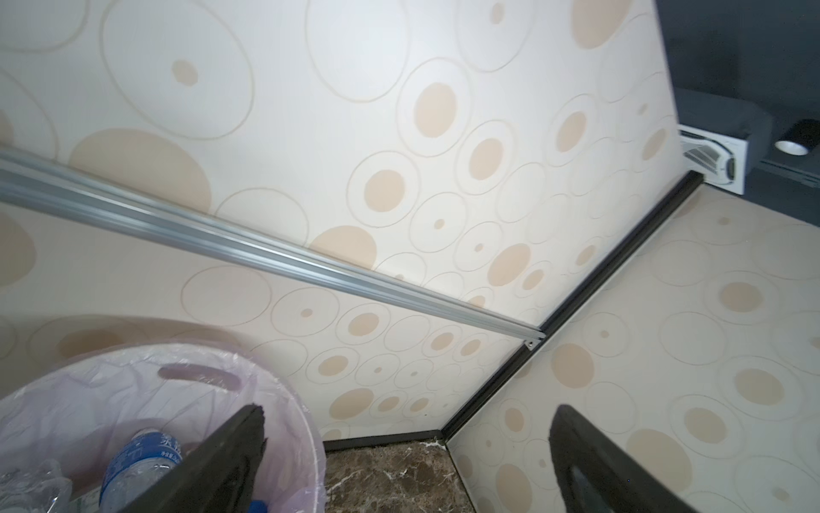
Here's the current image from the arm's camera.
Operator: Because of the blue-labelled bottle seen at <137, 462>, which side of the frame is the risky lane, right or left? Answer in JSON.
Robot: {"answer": "left"}
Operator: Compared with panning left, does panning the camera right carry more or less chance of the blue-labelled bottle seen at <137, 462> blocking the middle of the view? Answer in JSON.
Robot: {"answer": "less"}
